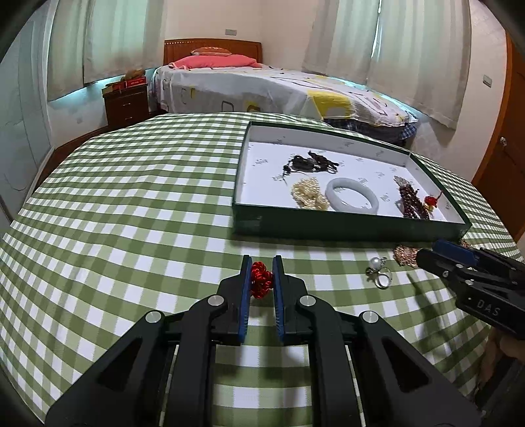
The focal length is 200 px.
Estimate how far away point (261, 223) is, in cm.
16.2
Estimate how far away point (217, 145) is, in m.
0.30
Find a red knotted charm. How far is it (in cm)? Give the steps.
Location: (260, 283)
Endpoints: (261, 261), (261, 299)
Apparent size = 299 - 261 = 38 px
Physical size ≈ 2.3 cm
Depth = focal length * physical size / apparent size = 200 * 2.3 / 38 = 12.1 cm
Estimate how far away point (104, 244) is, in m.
0.14
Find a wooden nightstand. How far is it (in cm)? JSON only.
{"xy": [126, 103], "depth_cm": 138.1}
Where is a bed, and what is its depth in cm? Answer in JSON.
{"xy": [279, 89], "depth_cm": 54.9}
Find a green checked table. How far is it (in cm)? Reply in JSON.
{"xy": [131, 204], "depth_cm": 18.6}
